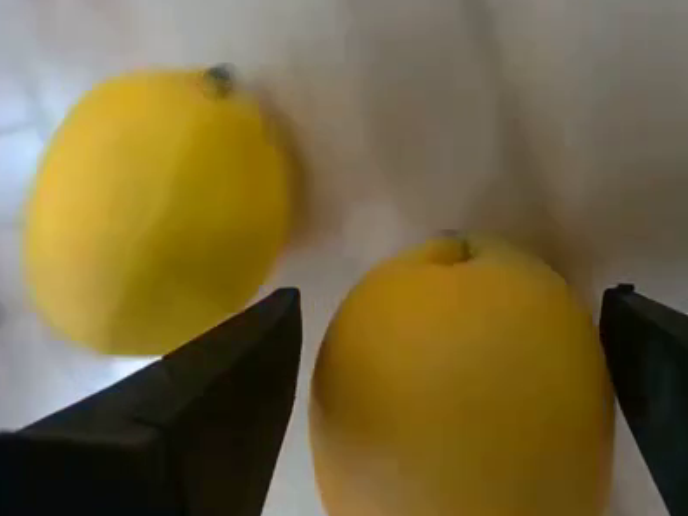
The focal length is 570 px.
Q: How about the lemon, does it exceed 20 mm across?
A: yep
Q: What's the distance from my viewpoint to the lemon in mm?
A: approximately 98 mm
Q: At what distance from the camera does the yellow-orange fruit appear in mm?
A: approximately 82 mm
